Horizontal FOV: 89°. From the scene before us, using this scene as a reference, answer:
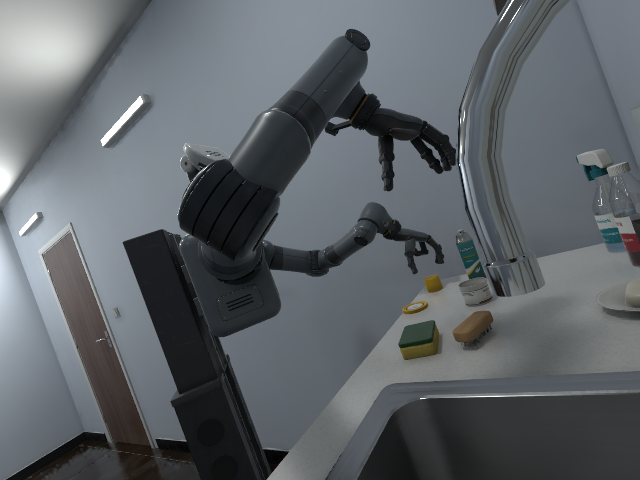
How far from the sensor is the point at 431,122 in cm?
116.1

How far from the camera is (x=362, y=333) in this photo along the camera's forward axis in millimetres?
1485

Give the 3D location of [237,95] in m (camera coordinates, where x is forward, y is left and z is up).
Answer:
(1.591, 0.400, 0.700)

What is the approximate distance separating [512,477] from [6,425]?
4546 mm

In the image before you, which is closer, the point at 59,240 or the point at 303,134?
the point at 303,134

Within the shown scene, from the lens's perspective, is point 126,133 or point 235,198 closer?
point 235,198

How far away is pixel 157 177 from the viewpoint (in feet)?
6.722

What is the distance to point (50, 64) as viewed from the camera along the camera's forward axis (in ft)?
6.362

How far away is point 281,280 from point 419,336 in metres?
1.127

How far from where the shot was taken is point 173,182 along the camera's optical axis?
6.484 feet

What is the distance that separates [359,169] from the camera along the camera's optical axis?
1337mm

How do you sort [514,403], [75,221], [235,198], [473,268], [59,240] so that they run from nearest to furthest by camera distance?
[235,198], [514,403], [473,268], [75,221], [59,240]

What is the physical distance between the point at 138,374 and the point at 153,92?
218.3 centimetres

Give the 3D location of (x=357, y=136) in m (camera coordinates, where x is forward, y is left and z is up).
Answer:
(1.314, -0.150, 0.414)

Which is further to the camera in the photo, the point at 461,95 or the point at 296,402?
the point at 296,402

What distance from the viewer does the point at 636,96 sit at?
74.5 cm

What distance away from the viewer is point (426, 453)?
1.555 ft

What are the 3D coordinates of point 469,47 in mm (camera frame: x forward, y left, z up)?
(1058, -481, 620)

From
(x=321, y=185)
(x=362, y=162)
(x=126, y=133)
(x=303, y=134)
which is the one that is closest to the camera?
(x=303, y=134)

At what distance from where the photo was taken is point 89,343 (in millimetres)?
3104

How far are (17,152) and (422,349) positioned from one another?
3.491m

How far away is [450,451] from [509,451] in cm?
7.8

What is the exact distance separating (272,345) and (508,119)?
1.500 meters
